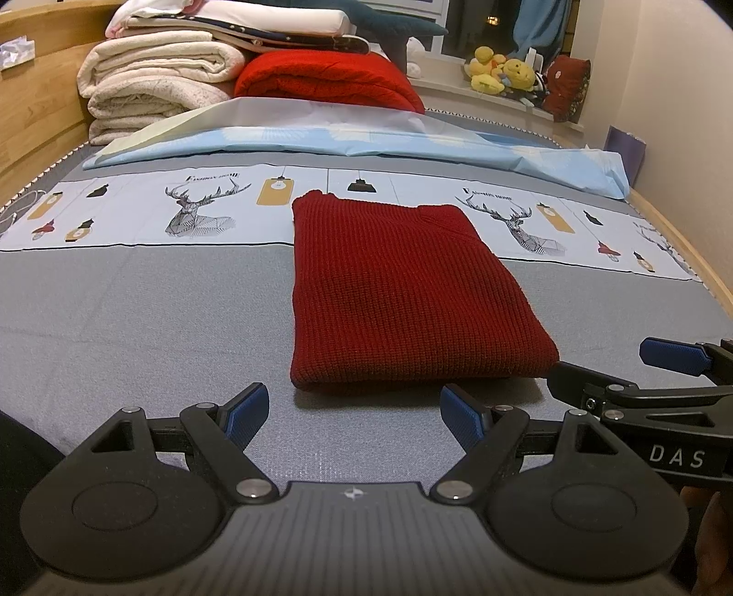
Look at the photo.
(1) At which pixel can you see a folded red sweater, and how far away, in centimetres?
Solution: (403, 294), 31.6 cm
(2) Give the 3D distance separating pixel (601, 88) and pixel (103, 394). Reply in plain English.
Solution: It comes to 214.3 cm.
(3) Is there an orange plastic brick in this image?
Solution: no
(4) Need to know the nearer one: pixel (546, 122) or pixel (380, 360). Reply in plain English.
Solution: Closer: pixel (380, 360)
